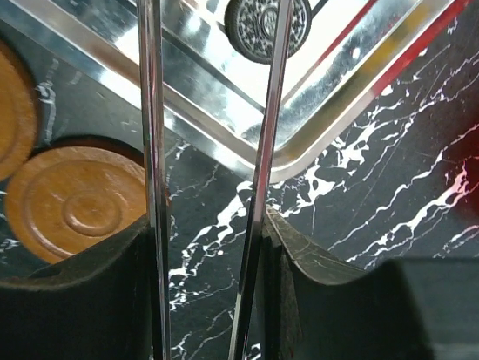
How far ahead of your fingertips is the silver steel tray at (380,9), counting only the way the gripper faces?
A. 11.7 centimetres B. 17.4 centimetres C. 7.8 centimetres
A. 11.7 centimetres
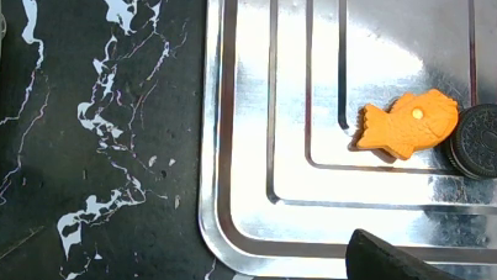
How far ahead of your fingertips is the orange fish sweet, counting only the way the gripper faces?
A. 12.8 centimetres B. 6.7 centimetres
A. 12.8 centimetres
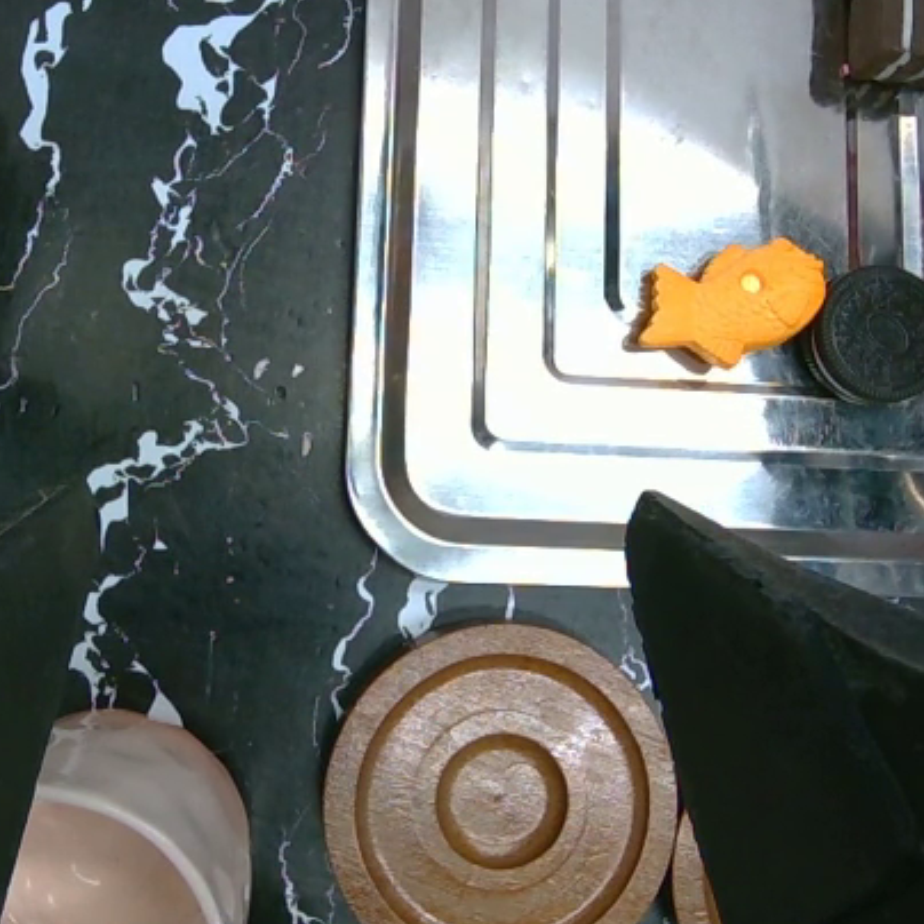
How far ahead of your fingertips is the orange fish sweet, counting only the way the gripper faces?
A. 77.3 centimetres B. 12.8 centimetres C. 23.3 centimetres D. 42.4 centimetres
B. 12.8 centimetres
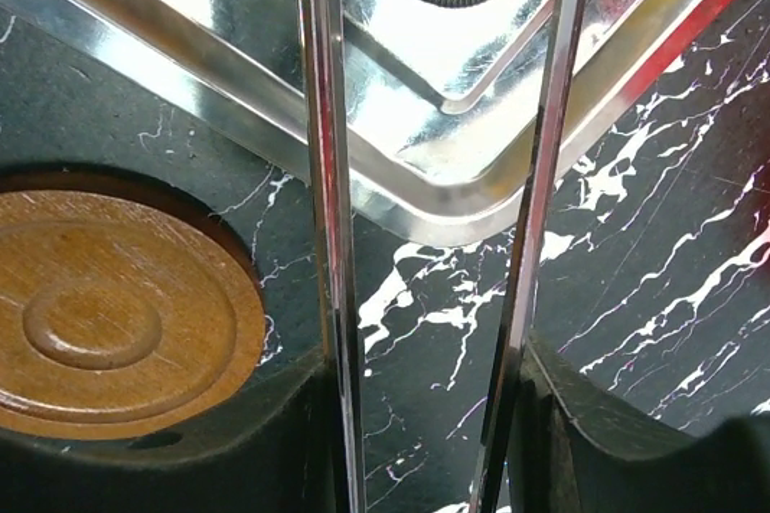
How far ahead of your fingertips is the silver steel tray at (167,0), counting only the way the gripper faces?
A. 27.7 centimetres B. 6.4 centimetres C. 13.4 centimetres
B. 6.4 centimetres
